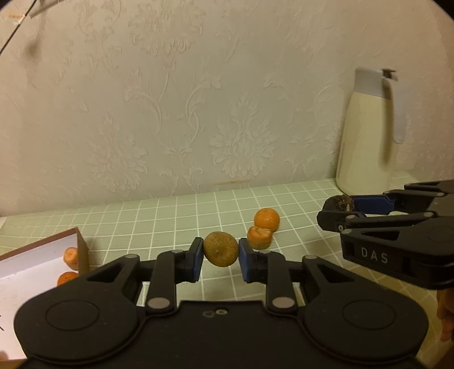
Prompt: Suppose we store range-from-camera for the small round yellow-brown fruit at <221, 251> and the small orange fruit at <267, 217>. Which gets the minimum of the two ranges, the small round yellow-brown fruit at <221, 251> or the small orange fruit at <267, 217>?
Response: The small round yellow-brown fruit

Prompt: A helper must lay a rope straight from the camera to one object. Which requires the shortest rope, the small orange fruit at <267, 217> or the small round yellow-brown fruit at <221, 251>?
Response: The small round yellow-brown fruit

